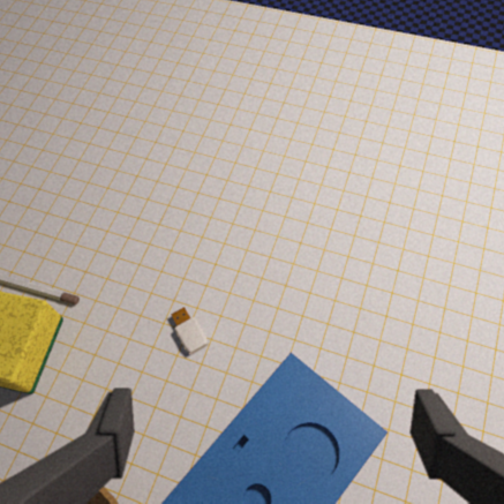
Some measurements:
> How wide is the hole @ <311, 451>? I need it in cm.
~3.7 centimetres
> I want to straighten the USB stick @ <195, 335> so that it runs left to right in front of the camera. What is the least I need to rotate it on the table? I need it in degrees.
~59 degrees
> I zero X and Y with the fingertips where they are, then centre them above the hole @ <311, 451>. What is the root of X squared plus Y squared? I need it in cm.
~2.8 centimetres
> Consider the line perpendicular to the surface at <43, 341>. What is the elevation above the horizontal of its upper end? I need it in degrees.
~1 degree
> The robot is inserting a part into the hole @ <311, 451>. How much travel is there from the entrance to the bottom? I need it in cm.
~0.5 centimetres
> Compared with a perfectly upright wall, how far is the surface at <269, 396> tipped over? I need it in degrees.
~90 degrees
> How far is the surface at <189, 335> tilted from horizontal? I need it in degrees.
~0 degrees
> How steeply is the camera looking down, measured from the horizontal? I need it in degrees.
~63 degrees
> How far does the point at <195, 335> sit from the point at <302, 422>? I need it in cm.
~9.8 centimetres
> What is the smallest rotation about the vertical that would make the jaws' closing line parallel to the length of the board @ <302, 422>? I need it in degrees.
~48 degrees
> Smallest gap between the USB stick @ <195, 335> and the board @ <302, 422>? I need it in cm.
~5.1 centimetres
